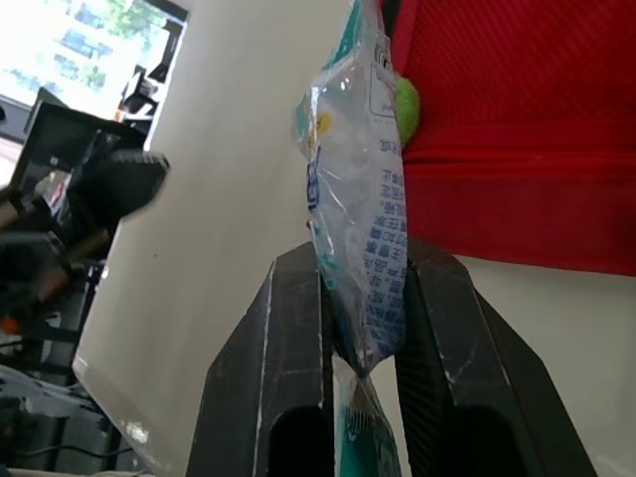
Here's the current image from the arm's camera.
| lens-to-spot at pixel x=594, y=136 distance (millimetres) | 184 |
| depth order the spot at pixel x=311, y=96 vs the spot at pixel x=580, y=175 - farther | spot at pixel x=580, y=175 |
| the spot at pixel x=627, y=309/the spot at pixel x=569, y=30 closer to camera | spot at pixel x=627, y=309 |
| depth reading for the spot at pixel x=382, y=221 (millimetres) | 72 |
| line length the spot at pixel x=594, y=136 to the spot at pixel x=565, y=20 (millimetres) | 55 |
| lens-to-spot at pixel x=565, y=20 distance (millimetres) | 207 |
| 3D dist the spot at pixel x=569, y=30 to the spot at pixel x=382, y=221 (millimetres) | 177 |
